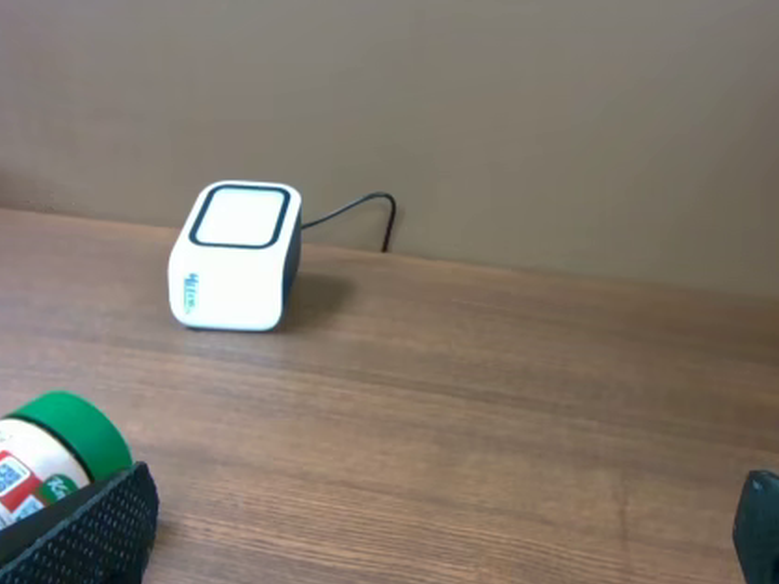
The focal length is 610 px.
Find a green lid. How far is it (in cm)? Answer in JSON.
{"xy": [62, 411], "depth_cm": 28.6}
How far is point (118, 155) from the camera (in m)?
0.641
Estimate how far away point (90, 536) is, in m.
0.078
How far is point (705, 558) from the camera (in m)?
0.317
